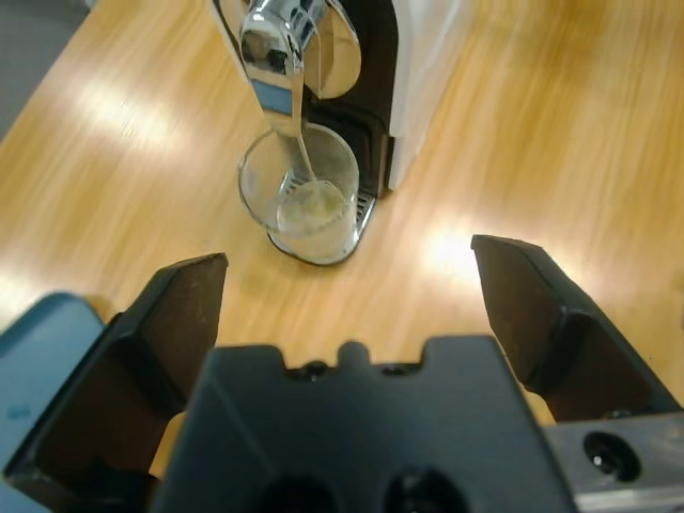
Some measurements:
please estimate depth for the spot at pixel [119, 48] 34.7 cm.
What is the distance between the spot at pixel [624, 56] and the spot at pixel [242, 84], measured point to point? 39.8 cm.
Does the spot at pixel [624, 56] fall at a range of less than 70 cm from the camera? Yes.
